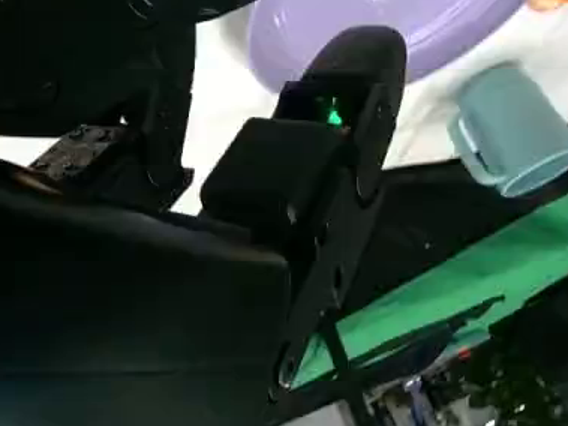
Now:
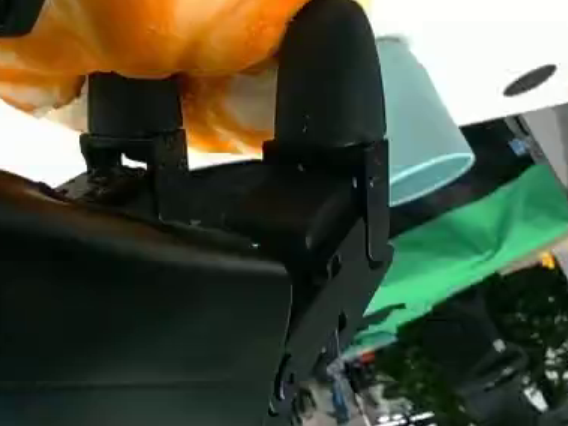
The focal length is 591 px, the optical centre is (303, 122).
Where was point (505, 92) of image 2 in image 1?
out of view
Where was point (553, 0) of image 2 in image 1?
out of view
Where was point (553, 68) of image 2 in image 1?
out of view
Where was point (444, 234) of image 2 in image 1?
[537, 228]
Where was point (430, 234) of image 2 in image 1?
[525, 228]
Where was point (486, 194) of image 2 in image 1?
out of view
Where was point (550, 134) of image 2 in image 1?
out of view
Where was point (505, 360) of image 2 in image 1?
out of view
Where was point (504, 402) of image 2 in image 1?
out of view
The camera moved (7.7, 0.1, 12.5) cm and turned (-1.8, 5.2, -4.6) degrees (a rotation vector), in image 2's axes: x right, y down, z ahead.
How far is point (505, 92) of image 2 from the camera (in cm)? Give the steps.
Same point in image 1: out of view, so can't triangulate
Estimated depth ≈ 60.0 cm
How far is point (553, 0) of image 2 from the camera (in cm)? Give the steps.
Same point in image 1: out of view, so can't triangulate
Estimated depth ≈ 44.5 cm
